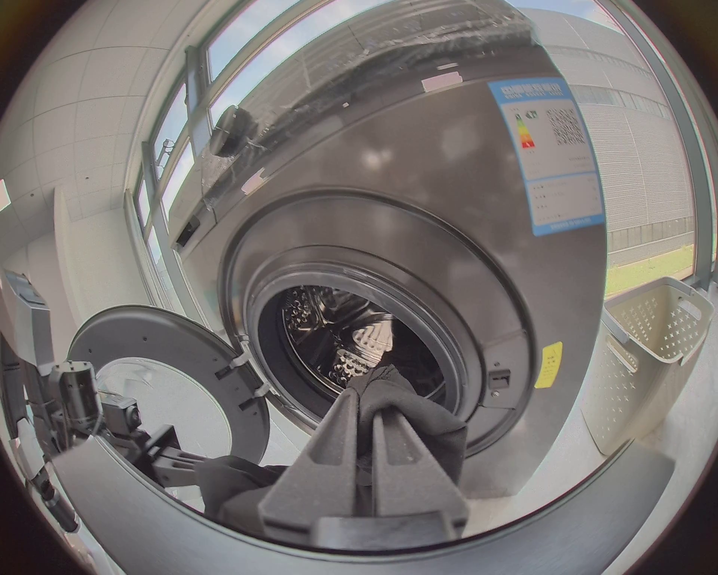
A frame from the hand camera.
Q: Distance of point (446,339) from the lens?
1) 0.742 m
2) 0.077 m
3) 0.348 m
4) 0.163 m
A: 4
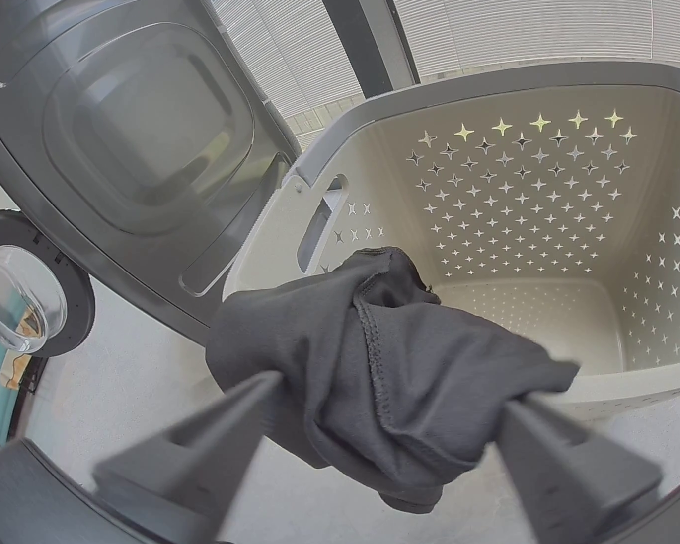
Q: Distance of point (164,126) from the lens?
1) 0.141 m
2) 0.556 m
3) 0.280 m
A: 3
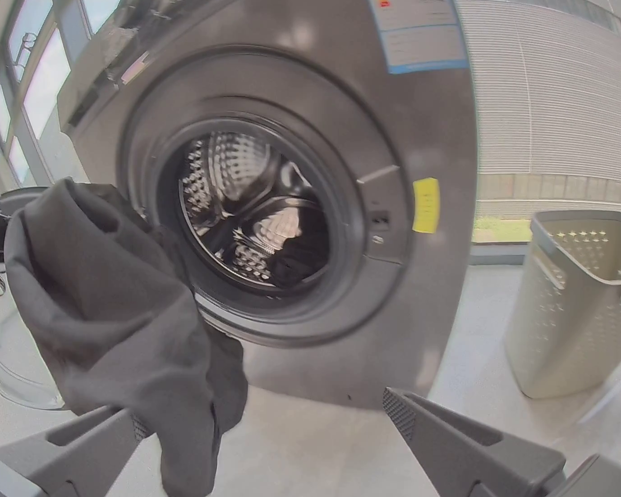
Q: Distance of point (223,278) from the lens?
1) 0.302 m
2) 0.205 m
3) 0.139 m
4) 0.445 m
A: 4
